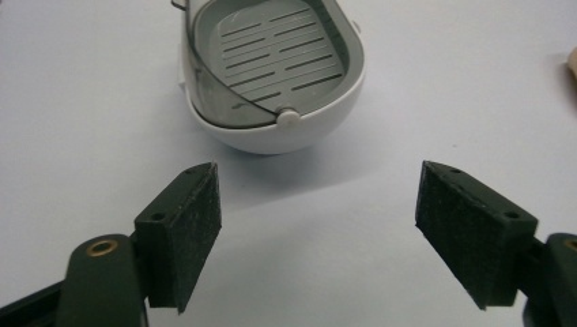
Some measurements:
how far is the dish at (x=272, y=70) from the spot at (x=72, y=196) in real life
11.8 cm

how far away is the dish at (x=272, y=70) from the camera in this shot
15.8 cm

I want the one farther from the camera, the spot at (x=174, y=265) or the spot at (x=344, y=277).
the spot at (x=344, y=277)

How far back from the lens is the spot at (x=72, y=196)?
14.3 cm

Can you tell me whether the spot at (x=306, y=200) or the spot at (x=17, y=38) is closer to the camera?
the spot at (x=306, y=200)

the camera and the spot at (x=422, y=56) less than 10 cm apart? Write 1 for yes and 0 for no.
0

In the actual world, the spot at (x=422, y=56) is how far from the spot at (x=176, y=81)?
19.0 cm

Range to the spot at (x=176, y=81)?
19.7 cm

